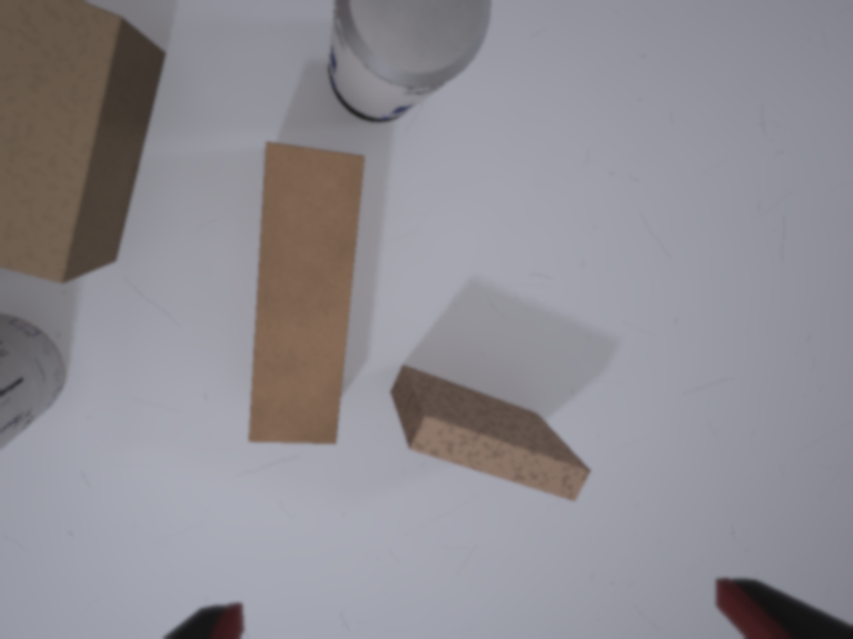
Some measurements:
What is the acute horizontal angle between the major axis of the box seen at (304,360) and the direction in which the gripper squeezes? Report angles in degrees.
81 degrees
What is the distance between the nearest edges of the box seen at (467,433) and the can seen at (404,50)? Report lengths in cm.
14.9 cm
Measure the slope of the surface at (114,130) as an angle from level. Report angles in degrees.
90 degrees
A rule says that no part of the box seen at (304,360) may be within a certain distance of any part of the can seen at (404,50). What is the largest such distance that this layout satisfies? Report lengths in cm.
2.1 cm
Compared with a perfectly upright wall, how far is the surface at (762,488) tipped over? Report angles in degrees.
90 degrees
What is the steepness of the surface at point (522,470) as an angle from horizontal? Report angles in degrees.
0 degrees
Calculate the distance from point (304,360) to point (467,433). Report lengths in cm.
9.5 cm
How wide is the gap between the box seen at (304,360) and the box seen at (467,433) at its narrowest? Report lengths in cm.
3.5 cm
